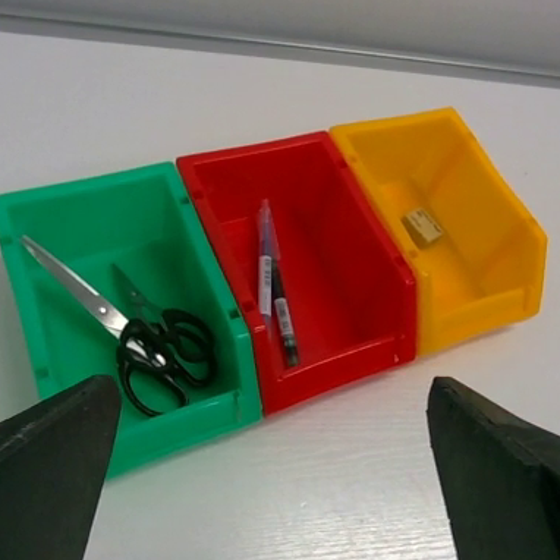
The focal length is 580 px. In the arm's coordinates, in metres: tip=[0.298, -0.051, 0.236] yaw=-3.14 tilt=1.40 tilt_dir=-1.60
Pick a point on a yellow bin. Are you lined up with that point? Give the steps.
Yellow bin: pixel (472, 244)
Spot straight below the gripper: (211, 534)
Gap right in the image: about 0.196 m
Gap up in the image: about 0.227 m
Image right, in the arm's axes = (cos(yaw), sin(yaw)) = (cos(-3.14), sin(-3.14)) = (-1.000, -0.002)
Image up, in the arm's axes = (-sin(yaw), cos(yaw)) = (0.002, -1.000)
Move = gap right * image right + gap up * image up = 0.196 * (-1.000, -0.002) + 0.227 * (0.002, -1.000) = (-0.196, -0.227) m
New position = tip + move = (0.298, -0.051) + (-0.196, -0.227) = (0.102, -0.278) m
Distance to move = sqrt((-0.196)^2 + (-0.227)^2) = 0.300 m
Lined up (within 0.02 m)? 0.300 >= 0.02, so no
